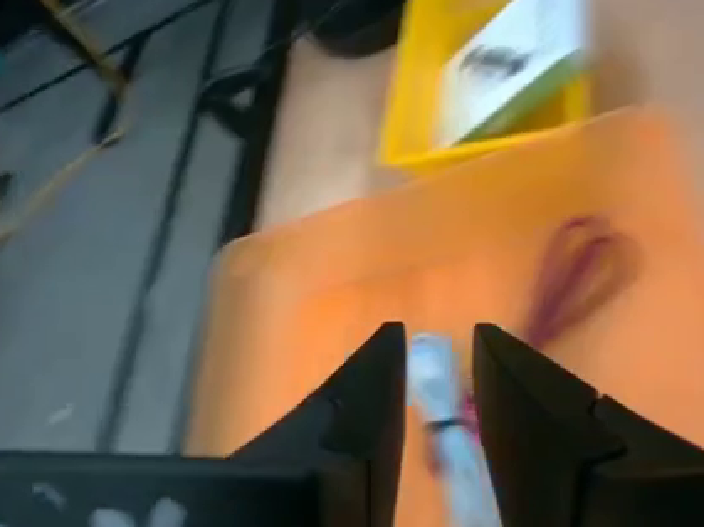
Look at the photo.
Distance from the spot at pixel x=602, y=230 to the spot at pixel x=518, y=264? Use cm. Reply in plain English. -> Straight-line distance, the spot at pixel x=518, y=264 to the spot at pixel x=602, y=230: 4.8 cm.
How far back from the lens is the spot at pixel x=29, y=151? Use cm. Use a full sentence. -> Measured from the camera, the spot at pixel x=29, y=151 is 311.9 cm away.
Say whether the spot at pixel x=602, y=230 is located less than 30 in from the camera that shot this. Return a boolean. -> true
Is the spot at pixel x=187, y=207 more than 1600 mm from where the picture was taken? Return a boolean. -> true
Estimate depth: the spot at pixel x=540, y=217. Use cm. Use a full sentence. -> The z-distance from the camera to the spot at pixel x=540, y=217 is 29.7 cm.
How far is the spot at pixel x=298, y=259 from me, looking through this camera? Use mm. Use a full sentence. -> The spot at pixel x=298, y=259 lies at roughly 343 mm from the camera.
